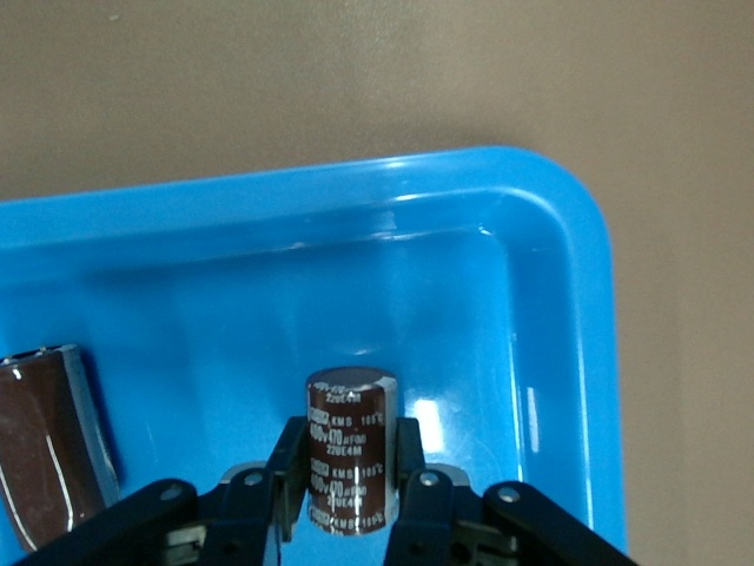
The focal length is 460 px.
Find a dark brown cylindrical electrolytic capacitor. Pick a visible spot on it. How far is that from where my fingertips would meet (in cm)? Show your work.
Where the fingertips would meet: at (352, 460), depth: about 16.4 cm
Dark brown cylindrical electrolytic capacitor: at (350, 447), depth: about 13.6 cm
Forward = object depth - fingertip depth = 13.6 - 16.4 = -2.8 cm
Right of the fingertips: about 0.1 cm
Down from the fingertips: about -1.5 cm
Straight-line distance = sqrt(forward^2 + right^2 + down^2) = sqrt((-2.8)^2 + 0.1^2 + (-1.5)^2) = 3.2 cm
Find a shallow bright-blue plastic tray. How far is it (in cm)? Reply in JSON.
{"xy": [564, 235], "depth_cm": 13.9}
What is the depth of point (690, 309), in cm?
17.6
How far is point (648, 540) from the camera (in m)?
0.187
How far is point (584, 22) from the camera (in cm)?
16.1
